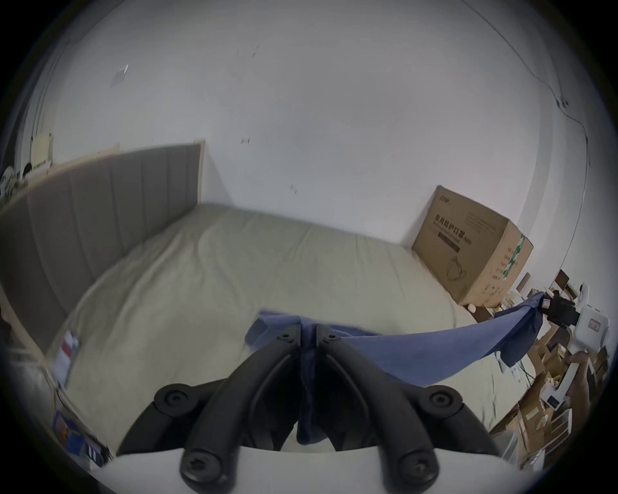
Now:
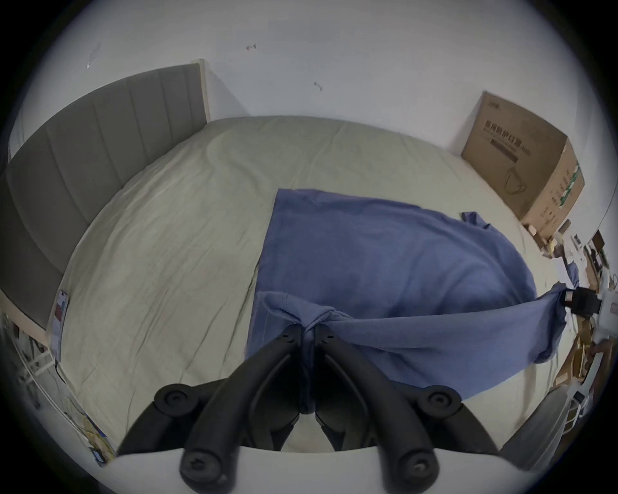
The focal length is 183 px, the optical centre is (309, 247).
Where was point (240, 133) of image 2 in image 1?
[225, 232]
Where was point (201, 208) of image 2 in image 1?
[199, 307]
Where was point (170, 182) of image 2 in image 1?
[170, 272]
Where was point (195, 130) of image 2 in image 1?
[187, 210]
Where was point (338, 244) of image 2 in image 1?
hidden
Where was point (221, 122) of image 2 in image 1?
[210, 208]
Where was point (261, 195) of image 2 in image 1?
[240, 305]
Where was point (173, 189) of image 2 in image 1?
[175, 282]
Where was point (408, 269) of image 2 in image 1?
hidden
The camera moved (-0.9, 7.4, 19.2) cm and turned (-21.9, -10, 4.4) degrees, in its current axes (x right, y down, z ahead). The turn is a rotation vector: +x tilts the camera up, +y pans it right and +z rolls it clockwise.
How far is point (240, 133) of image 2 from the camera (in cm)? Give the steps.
In image 1: (225, 232)
Lens distortion: too large to triangulate
Depth by eye ~ 54.8 cm
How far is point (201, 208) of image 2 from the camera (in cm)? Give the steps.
In image 1: (199, 307)
Lens distortion: too large to triangulate
Depth by eye ~ 28.5 cm
